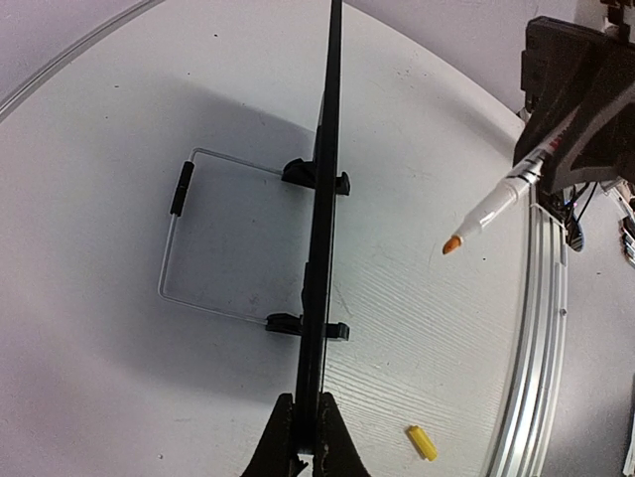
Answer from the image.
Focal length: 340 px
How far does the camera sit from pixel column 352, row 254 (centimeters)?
34.4 cm.
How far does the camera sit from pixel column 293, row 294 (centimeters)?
30.9 cm.
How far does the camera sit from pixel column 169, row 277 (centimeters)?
28.0 cm.
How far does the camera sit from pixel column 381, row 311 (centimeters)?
32.8 cm.
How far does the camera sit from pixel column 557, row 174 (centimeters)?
10.2 cm.
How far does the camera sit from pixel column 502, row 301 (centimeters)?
38.3 cm.
